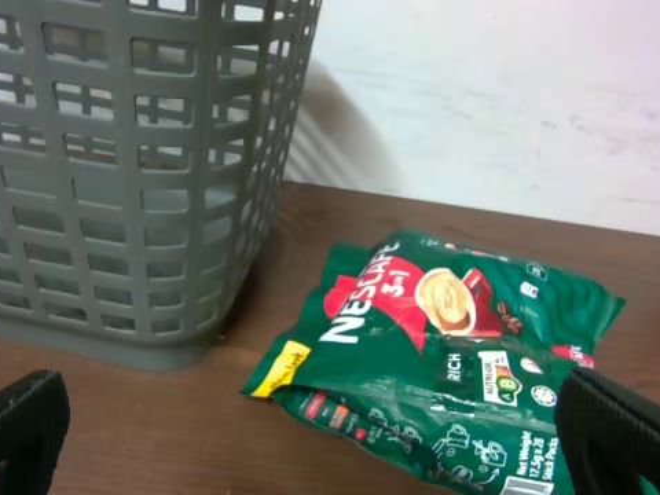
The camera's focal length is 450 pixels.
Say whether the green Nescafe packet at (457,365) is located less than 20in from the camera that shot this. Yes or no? Yes.
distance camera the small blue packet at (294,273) Can't see any small blue packet.
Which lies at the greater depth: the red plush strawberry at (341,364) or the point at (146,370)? No red plush strawberry visible.
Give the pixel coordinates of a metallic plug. Not found.
